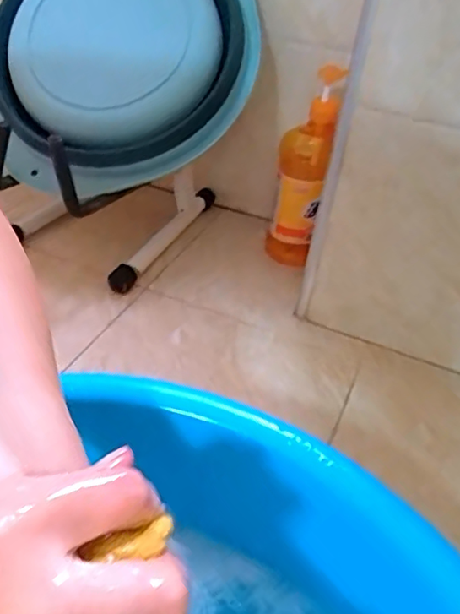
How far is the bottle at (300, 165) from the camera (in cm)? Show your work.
Edges: (327, 63), (281, 264)
Physical size ≈ 29.3 cm
Size in the image = √((327 - 281)² + (264 - 63)²) = 206 px
Focal length ≈ 560 px
Depth = focal length × physical size / size in the image = 560 × 29.3 / 206 = 79.7 cm
